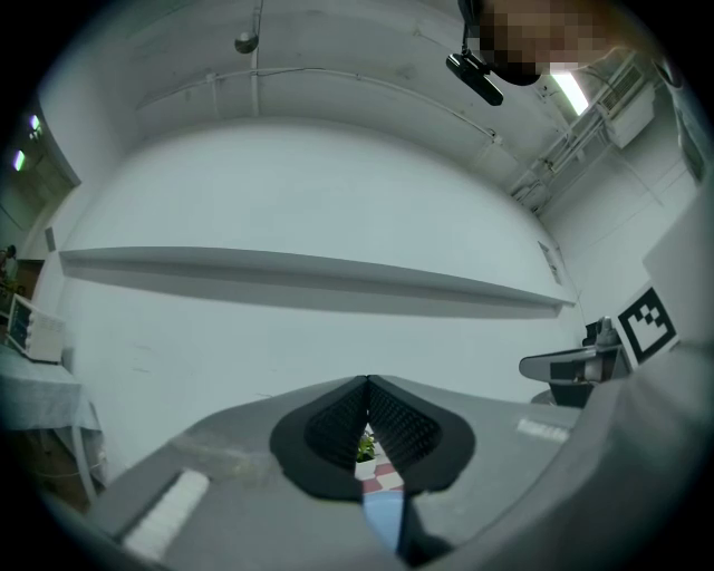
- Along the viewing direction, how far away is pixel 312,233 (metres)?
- 0.615 m
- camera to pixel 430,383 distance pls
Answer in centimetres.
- 65.4 cm
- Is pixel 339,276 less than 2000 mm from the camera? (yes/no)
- yes
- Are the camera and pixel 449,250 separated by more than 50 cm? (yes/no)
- yes
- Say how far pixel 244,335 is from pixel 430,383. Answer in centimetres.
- 79.2 cm
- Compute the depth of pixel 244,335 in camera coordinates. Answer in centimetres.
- 55.7 cm
